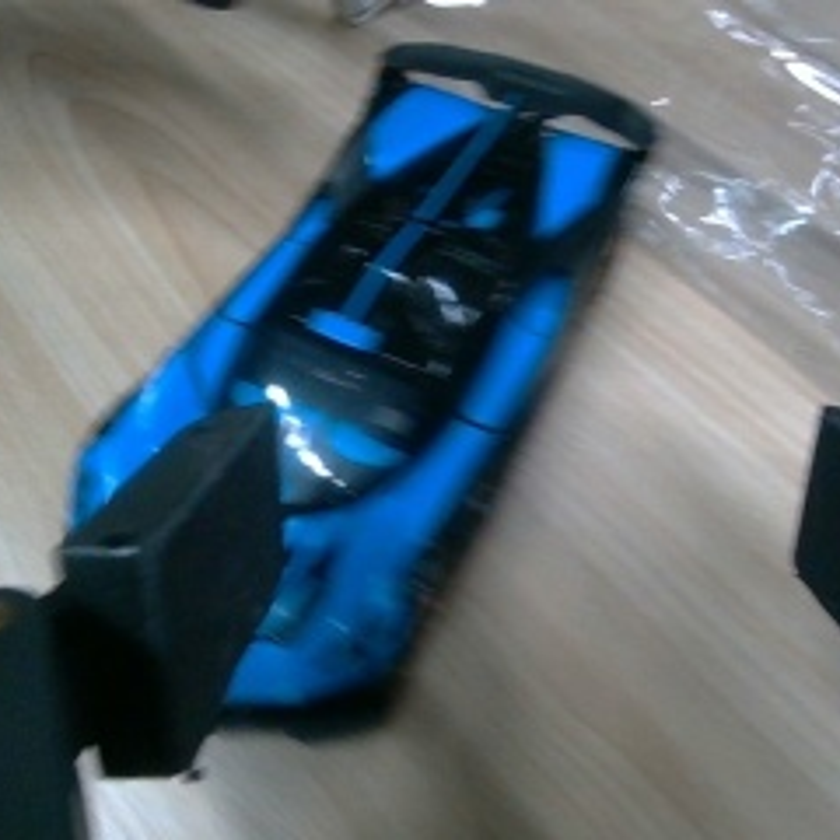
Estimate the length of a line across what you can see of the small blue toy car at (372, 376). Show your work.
True size ≈ 6.3 cm
Opposite edges: (224, 301), (510, 447)
Size in pixels = sqrt((510 - 224)^2 + (447 - 301)^2) = 321 px
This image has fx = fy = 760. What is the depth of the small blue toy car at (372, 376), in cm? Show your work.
Depth = focal length * true size / size in pixels = 760 * 6.3 / 321 = 14.9 cm
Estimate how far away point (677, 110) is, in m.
0.22
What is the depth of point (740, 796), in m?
0.13
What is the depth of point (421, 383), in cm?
13.9
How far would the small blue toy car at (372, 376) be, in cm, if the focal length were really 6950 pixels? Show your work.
Depth = focal length * true size / size in pixels = 6950 * 6.3 / 321 = 136.4 cm
